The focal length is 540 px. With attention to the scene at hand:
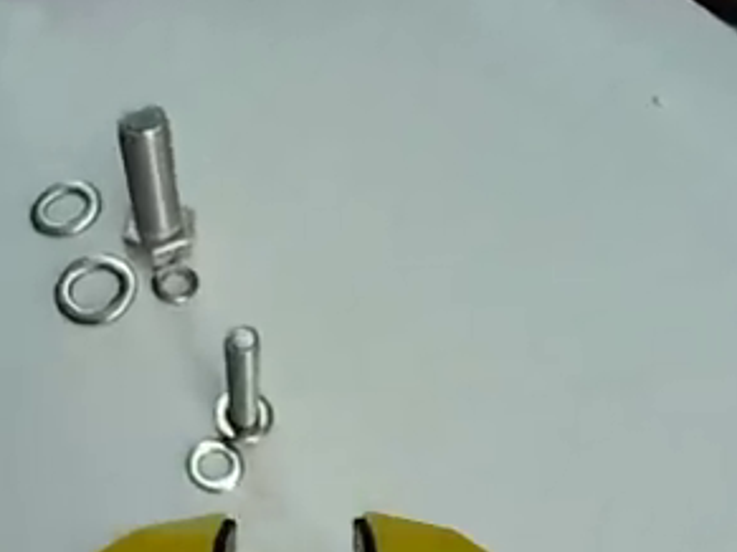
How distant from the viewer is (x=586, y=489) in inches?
7.44

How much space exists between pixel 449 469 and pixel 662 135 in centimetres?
33.2

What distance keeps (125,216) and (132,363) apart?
7.8 centimetres

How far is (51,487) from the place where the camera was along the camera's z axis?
15.1 centimetres

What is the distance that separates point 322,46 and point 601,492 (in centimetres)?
31.7

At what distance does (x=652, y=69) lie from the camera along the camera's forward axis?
17.92 inches

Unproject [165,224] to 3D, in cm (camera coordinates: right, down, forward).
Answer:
(-8.1, -2.1, 20.3)

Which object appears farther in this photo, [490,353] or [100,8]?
[100,8]

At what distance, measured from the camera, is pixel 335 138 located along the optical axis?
286mm

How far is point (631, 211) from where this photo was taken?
30.0 centimetres

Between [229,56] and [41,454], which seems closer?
[41,454]

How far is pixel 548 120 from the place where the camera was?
34.1cm

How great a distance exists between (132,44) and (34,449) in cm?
28.5

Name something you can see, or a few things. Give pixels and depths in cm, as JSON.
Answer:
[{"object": "large washer", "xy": [97, 289], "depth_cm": 20.2}, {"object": "small washer", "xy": [176, 282], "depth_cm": 21.1}, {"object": "white table", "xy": [611, 257], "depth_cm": 27.1}, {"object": "small threaded stud", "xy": [241, 381], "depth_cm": 14.9}, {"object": "larger bolt", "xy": [153, 175], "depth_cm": 18.3}]

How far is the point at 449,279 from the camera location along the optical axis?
0.239 m

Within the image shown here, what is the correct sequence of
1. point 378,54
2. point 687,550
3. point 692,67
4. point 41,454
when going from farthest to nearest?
point 692,67
point 378,54
point 687,550
point 41,454

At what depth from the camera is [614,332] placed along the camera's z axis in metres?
0.240

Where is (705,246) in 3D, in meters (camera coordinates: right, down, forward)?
(0.221, -0.019, 0.299)
